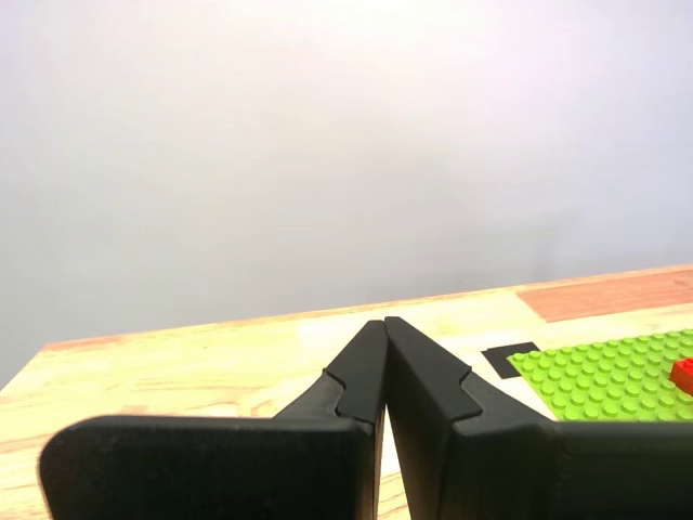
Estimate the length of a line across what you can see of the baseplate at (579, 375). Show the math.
True size ≈ 12.2 cm
Endpoints: (522, 375), (668, 375)
Apparent size = 668 - 522 = 146 px
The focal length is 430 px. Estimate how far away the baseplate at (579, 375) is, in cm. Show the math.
Depth = focal length × true size / apparent size = 430 × 12.2 / 146 = 35.9 cm
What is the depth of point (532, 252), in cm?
112.6
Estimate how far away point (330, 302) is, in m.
1.093
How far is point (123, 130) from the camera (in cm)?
88.5
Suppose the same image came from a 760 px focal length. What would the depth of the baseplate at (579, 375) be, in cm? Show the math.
Depth = focal length × true size / apparent size = 760 × 12.2 / 146 = 63.5 cm
